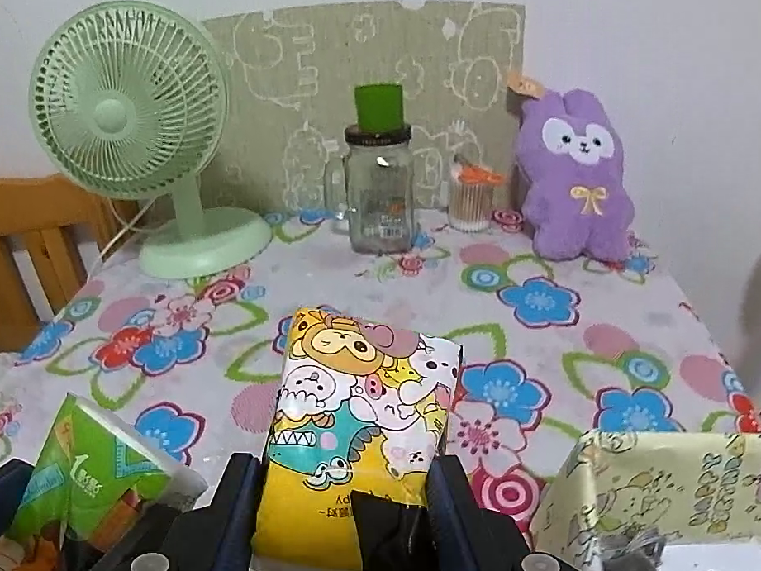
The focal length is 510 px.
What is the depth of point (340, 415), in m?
0.119
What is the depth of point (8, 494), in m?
0.127
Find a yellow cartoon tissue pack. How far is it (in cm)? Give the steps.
Pixel: (357, 428)
Endpoints: (269, 432), (436, 455)
Size in pixels = √((436 - 269)² + (455 - 432)²) = 169 px
True size ≈ 3.9 cm
Depth = focal length · true size / size in pixels = 510 · 3.9 / 169 = 11.8 cm
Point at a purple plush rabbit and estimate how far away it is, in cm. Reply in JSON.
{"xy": [576, 184], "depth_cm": 49.9}
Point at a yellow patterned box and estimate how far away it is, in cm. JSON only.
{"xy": [720, 486], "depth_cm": 20.2}
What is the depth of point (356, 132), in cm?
50.1
